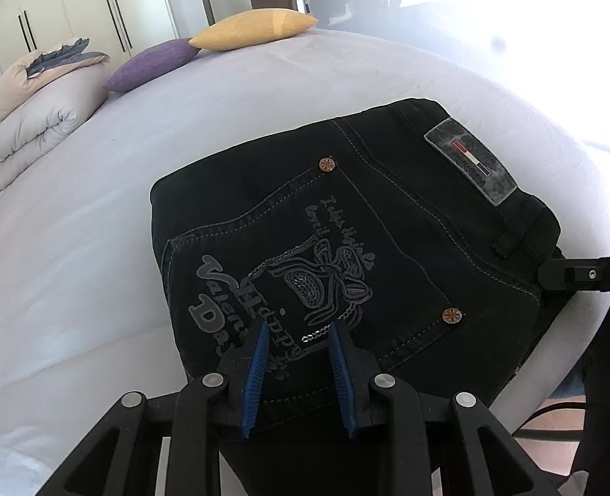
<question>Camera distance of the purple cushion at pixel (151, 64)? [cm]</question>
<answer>Roughly 68.6 cm.</answer>
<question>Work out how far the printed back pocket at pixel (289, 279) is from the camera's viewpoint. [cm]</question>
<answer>That's 12.9 cm.</answer>
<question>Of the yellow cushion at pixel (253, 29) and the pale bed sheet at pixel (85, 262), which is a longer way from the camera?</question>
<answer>The more distant is the yellow cushion.</answer>
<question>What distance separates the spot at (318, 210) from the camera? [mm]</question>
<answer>Its depth is about 151 mm.</answer>
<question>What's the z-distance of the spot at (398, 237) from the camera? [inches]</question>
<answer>Its depth is about 5.5 in.</answer>
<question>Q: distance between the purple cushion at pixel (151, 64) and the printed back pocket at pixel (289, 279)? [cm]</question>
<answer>Best guess: 100.9 cm.</answer>
